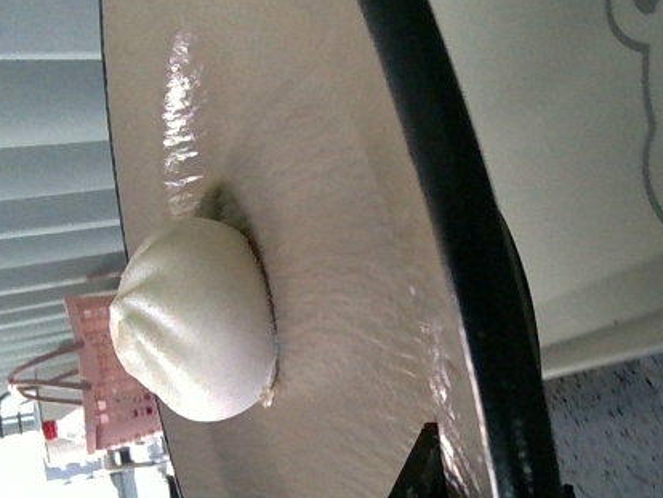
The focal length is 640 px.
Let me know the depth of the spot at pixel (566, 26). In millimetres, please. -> 192 mm.
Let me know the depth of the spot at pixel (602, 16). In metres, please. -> 0.177 m.
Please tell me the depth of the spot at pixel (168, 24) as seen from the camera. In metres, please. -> 0.175 m.
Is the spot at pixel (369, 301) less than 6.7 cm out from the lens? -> No.
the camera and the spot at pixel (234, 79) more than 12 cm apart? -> Yes.
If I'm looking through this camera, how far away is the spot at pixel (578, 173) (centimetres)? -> 19.0 cm.
